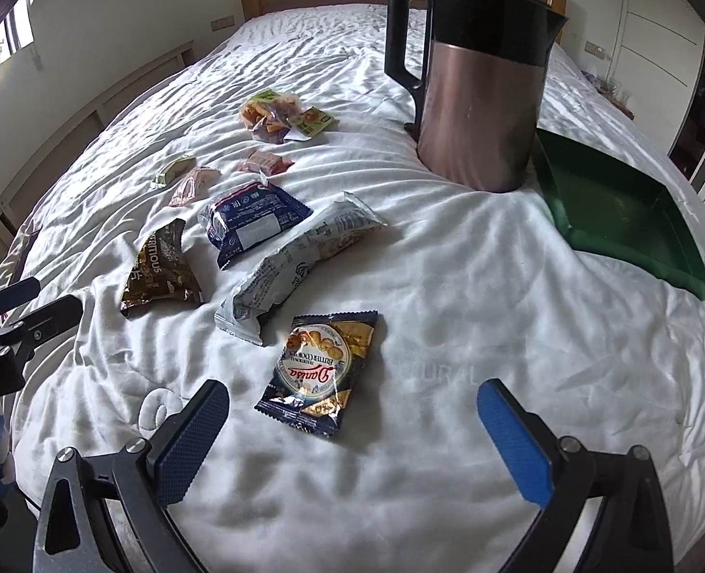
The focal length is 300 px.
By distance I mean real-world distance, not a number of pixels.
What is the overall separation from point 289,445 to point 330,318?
0.291 ft

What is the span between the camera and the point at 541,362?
172mm

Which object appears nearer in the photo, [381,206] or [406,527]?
[406,527]

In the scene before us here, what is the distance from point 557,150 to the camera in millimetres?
334

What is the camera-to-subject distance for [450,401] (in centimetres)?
16.6

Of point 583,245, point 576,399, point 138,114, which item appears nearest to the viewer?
point 576,399

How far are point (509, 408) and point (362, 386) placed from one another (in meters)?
0.107

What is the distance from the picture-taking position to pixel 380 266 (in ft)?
0.738

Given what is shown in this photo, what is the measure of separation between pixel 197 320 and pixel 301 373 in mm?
104

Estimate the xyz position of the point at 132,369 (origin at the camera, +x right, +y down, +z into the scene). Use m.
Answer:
(-0.185, 0.068, 0.192)

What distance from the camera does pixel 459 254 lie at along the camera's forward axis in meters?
0.226

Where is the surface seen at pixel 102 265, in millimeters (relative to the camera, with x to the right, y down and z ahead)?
(-286, -27, 249)

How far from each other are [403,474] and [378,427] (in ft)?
0.106

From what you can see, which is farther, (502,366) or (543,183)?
(543,183)

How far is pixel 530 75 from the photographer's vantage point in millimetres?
194

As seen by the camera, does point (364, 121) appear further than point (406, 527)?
Yes

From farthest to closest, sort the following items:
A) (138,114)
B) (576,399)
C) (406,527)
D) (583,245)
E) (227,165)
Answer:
(138,114) > (227,165) > (583,245) > (576,399) > (406,527)

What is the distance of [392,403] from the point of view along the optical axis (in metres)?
0.169

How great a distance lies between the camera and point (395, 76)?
308 mm

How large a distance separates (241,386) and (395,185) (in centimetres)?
22.1

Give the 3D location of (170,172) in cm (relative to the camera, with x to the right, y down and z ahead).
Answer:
(-24.1, -15.4, 31.9)

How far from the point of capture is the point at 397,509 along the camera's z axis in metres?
0.128

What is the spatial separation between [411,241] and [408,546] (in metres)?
0.216
